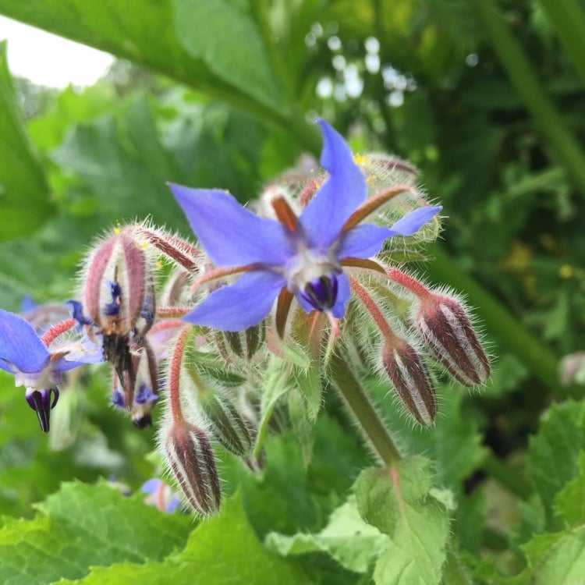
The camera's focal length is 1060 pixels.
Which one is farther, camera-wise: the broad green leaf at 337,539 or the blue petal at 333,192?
the broad green leaf
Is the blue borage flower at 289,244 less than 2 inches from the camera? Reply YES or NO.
NO
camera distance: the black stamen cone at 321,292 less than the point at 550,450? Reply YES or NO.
YES
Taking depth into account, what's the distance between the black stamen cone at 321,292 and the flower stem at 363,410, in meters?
0.022 meters
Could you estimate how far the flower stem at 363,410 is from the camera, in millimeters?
112 millimeters
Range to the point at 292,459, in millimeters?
157 millimeters
